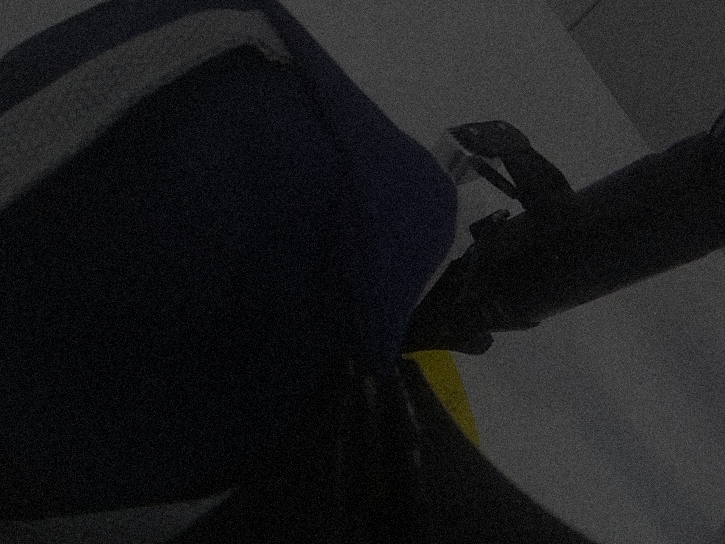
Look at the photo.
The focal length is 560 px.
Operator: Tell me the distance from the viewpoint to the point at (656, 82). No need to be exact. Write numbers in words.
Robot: seventy-five centimetres
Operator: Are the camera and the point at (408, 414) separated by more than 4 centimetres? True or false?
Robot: true
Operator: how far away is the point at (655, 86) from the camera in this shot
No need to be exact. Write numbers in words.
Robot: seventy-five centimetres
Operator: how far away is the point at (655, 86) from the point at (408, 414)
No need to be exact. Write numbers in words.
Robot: eighty-one centimetres
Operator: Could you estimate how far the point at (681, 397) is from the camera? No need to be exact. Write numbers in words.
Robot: fifty-three centimetres
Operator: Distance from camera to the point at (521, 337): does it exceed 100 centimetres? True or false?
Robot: false
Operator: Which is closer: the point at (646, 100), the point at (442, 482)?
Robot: the point at (442, 482)
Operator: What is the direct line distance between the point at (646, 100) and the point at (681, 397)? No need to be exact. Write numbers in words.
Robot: forty-two centimetres
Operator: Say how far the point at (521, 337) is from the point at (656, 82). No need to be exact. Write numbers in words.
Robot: forty-nine centimetres
